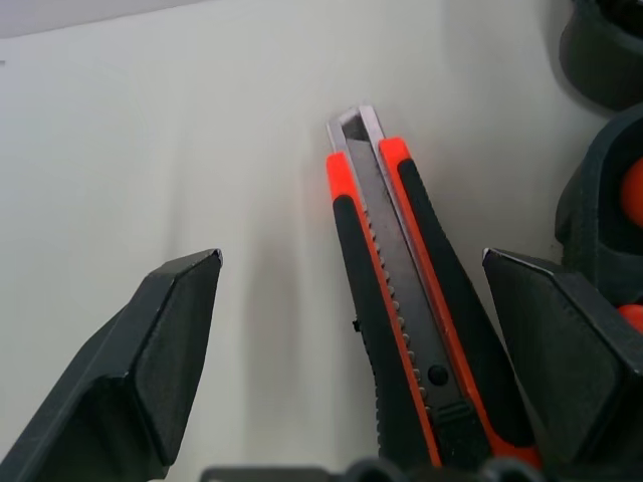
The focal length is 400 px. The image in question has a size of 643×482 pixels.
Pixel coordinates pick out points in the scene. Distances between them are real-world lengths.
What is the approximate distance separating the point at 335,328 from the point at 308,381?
18mm

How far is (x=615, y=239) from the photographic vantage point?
10.8 centimetres

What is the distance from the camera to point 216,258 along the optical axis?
105 mm

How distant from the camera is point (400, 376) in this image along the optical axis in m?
0.09

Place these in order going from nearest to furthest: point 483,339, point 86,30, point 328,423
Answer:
point 483,339 < point 328,423 < point 86,30

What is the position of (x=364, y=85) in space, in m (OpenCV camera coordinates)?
(0.017, -0.065, 0.163)

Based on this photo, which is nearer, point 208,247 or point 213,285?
point 213,285

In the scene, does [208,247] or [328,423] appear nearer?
[328,423]

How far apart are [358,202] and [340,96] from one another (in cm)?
6.3

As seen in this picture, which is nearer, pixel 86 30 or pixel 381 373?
pixel 381 373

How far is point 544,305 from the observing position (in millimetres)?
78

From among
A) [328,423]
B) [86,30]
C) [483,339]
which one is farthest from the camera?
[86,30]

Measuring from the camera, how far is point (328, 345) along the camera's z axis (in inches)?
4.91

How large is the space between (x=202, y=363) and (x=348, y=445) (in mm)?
53

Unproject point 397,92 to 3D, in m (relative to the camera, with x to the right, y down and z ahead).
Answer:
(0.030, -0.060, 0.158)

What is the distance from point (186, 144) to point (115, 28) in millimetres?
96

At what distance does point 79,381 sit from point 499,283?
9.2 centimetres

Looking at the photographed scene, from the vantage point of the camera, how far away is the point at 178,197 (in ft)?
0.51

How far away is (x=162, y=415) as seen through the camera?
0.216 feet

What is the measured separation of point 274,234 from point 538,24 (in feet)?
0.43

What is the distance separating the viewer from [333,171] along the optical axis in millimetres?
129

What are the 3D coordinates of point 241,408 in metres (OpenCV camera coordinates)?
(-0.025, 0.051, 0.120)

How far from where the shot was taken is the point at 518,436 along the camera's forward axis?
0.08 meters
